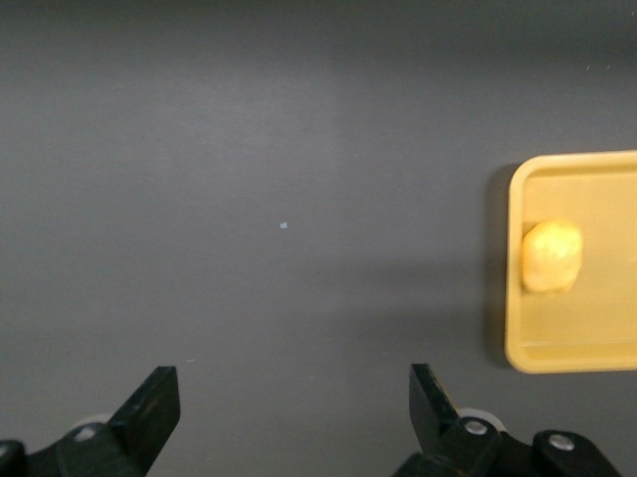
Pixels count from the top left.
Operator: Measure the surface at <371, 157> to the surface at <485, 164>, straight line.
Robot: The Euclidean distance from the surface at <371, 157> to the surface at <485, 164> measures 14.0 centimetres.
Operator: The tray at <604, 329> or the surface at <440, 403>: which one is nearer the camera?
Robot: In this photo, of the tray at <604, 329> and the surface at <440, 403>, the one closer to the camera is the surface at <440, 403>.
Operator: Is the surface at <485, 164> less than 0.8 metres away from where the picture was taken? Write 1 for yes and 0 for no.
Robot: 1
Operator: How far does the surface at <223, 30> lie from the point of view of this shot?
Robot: The surface at <223, 30> appears at a camera distance of 46.8 centimetres.
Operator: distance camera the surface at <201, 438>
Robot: The camera sees the surface at <201, 438> at a depth of 54.1 centimetres.
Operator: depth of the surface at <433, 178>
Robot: The surface at <433, 178> has a depth from the camera of 48.7 centimetres.
